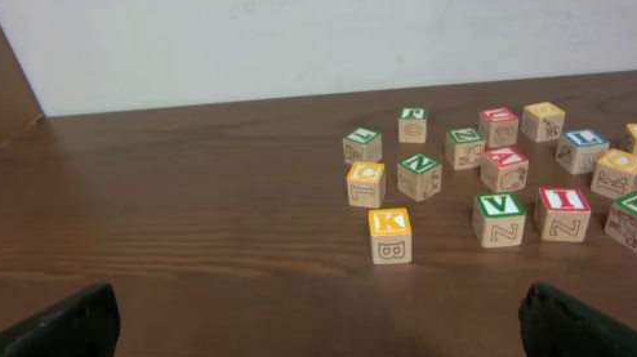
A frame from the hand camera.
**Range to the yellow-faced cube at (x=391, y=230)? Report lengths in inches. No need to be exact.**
12

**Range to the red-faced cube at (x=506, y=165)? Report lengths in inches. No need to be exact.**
14

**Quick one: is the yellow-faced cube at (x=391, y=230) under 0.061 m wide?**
Yes

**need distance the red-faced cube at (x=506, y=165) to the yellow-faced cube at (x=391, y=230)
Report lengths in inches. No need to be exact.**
5

